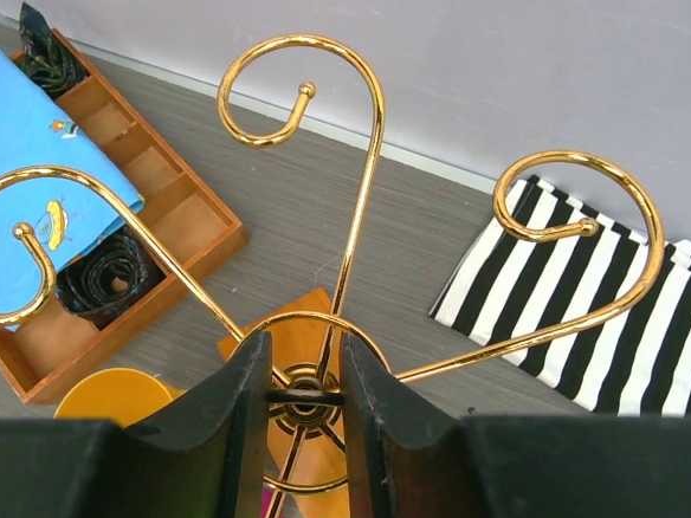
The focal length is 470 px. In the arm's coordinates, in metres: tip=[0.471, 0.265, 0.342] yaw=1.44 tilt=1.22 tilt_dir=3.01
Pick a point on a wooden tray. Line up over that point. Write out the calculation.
Wooden tray: pixel (43, 357)
Going straight down, the gripper lands at: (311, 419)
Offset right in the image: about -0.274 m
Offset up in the image: about 0.061 m
Image right, in the arm's axes = (cos(yaw), sin(yaw)) = (cos(1.44), sin(1.44)) = (0.130, 0.991)
Image up, in the arm's axes = (-sin(yaw), cos(yaw)) = (-0.991, 0.130)
Move = offset right * image right + offset up * image up = -0.274 * (0.130, 0.991) + 0.061 * (-0.991, 0.130) = (-0.096, -0.264) m
New position = tip + move = (0.471, 0.265) + (-0.096, -0.264) = (0.375, 0.001) m
Distance to move = sqrt((-0.096)^2 + (-0.264)^2) = 0.281 m
Lined up before the move (within 0.02 m)? 0.281 >= 0.02, so no
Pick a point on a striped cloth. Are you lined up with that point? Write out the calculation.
Striped cloth: pixel (630, 366)
Going straight down, the gripper lands at: (311, 419)
Offset right in the image: about 0.313 m
Offset up in the image: about 0.047 m
Image right, in the arm's axes = (cos(yaw), sin(yaw)) = (cos(1.44), sin(1.44)) = (0.130, 0.991)
Image up, in the arm's axes = (-sin(yaw), cos(yaw)) = (-0.991, 0.130)
Move = offset right * image right + offset up * image up = 0.313 * (0.130, 0.991) + 0.047 * (-0.991, 0.130) = (-0.006, 0.316) m
New position = tip + move = (0.471, 0.265) + (-0.006, 0.316) = (0.465, 0.581) m
Distance to move = sqrt((-0.006)^2 + 0.316^2) = 0.316 m
Lined up (within 0.02 m)? 0.316 >= 0.02, so no
